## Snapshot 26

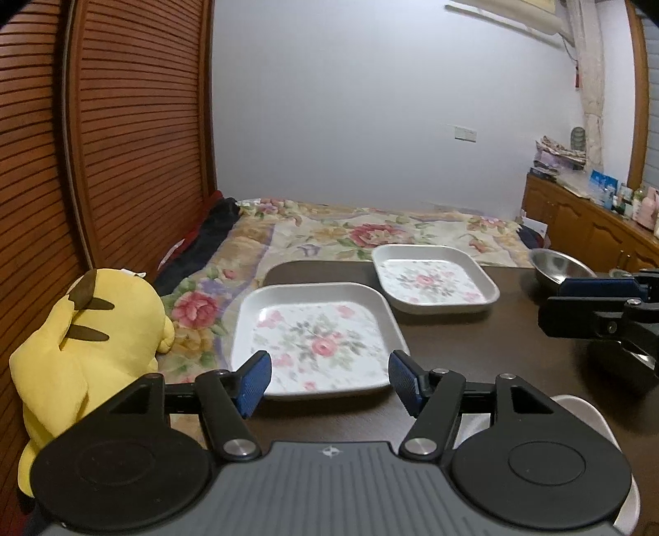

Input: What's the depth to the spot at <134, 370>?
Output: Around 0.43 metres
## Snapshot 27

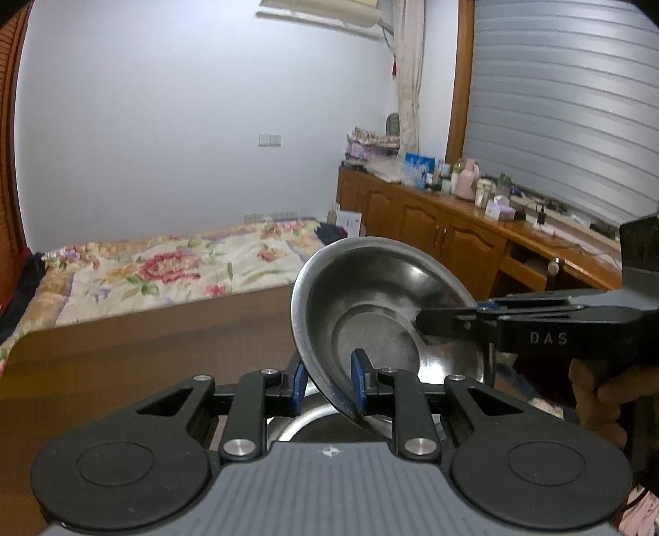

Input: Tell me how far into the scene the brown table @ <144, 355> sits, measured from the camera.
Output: Around 0.32 metres
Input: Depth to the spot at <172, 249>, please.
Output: Around 1.18 metres
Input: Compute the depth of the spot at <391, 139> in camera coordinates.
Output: Around 2.02 metres
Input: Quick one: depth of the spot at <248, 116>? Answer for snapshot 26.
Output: Around 1.77 metres
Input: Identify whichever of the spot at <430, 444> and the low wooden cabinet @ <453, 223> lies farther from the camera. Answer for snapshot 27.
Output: The low wooden cabinet @ <453, 223>
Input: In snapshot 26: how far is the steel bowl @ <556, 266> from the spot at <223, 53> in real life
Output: Around 2.20 metres
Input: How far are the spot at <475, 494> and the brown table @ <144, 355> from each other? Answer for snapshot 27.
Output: Around 0.39 metres
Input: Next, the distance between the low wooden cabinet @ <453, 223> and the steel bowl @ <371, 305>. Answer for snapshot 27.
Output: Around 1.35 metres
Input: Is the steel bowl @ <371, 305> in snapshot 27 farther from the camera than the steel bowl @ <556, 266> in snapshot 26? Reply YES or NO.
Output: NO
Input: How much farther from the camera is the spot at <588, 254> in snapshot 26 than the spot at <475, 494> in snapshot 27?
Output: 1.23 metres
